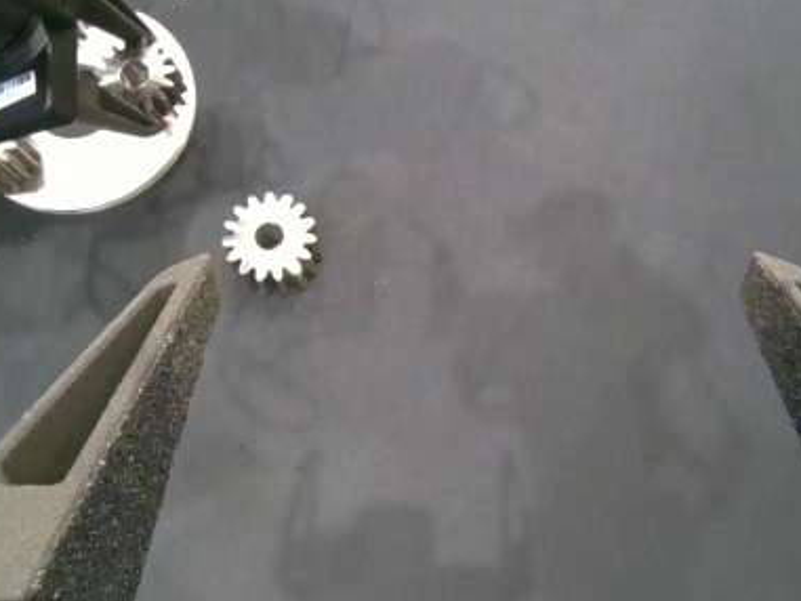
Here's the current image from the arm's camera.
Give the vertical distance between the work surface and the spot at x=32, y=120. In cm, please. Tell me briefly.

The spot at x=32, y=120 is 11.0 cm above the work surface.

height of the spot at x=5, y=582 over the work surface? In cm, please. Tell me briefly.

Relative to the work surface, the height of the spot at x=5, y=582 is 30.5 cm.

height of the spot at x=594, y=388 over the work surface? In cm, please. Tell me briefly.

Measured up from the work surface, the spot at x=594, y=388 is at 0.0 cm.

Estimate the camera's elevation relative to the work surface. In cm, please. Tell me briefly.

The lens's height over the work surface is 37.6 cm.

